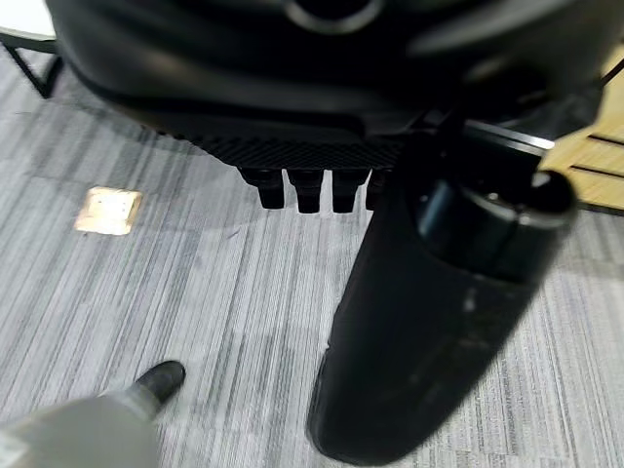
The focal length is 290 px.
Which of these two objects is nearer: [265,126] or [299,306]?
[265,126]

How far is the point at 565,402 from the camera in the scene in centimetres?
67.8

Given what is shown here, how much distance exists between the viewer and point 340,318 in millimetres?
67

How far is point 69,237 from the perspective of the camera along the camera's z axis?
0.656m

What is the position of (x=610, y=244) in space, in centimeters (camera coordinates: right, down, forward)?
(87.3, 0.0, 91.5)

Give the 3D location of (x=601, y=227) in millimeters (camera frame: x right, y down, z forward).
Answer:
(860, -52, 934)

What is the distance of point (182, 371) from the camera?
0.586 metres

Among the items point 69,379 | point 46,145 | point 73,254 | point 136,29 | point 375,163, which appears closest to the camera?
point 136,29

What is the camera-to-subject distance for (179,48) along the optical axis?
0.043m

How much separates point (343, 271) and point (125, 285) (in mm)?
485

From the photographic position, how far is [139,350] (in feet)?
1.938

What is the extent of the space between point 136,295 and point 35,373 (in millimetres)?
209

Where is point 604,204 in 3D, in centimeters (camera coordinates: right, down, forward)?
(78.5, -11.3, 84.0)

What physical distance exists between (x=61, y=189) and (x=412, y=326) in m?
0.923

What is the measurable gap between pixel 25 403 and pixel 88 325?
158mm

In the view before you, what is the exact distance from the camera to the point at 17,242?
633 mm

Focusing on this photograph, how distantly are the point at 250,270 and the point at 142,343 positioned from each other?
10.04 inches

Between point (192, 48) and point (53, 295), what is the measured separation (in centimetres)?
79.0

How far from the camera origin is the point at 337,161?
0.246ft

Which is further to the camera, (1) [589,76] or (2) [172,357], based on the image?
(2) [172,357]

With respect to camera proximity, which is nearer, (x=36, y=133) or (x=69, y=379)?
(x=69, y=379)

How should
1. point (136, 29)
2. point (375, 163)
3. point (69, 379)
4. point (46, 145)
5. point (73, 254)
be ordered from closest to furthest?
point (136, 29), point (375, 163), point (69, 379), point (73, 254), point (46, 145)

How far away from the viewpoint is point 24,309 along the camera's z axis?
0.583 meters
